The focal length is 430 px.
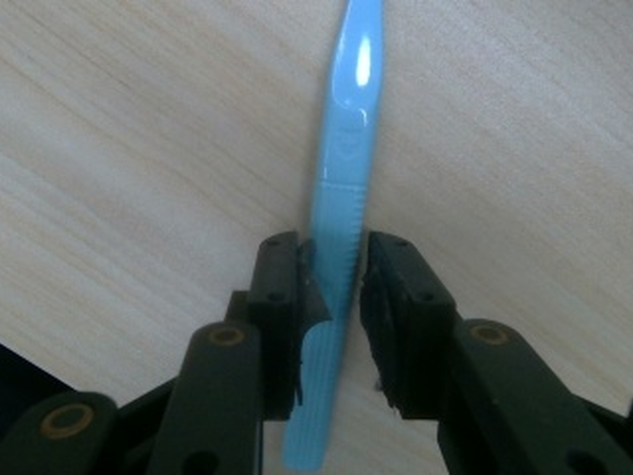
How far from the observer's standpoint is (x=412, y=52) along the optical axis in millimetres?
102

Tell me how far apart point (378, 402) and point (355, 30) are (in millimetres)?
105

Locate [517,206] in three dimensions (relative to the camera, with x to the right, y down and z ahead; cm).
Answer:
(5.1, -0.8, 11.2)

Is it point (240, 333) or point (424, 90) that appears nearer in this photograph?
point (240, 333)

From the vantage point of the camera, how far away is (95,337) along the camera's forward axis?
4.94 inches

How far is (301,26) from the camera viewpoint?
101mm

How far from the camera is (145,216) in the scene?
4.51 inches

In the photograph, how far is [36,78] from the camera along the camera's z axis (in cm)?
10.4

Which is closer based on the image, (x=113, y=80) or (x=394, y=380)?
(x=394, y=380)

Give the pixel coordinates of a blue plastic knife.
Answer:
(347, 167)

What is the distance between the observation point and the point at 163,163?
0.110 m

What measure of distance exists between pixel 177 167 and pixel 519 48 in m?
0.087

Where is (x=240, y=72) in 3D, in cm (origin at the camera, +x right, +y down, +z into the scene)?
(-1.9, -4.0, 10.4)

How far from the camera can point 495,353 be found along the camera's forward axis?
0.065 m

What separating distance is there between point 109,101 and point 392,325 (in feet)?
0.287

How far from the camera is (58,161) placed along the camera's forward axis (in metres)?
0.110

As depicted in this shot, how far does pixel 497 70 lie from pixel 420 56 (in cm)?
1.8
